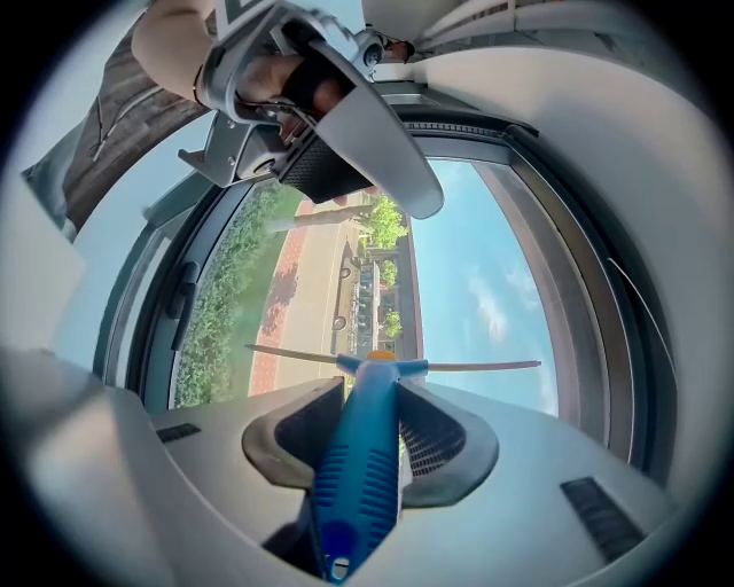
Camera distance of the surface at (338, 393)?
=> 0.095 m
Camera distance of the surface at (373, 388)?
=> 0.097 m
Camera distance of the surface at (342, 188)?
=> 0.119 m
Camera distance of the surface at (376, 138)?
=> 0.063 m
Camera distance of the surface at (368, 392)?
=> 0.094 m
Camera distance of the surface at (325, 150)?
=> 0.099 m
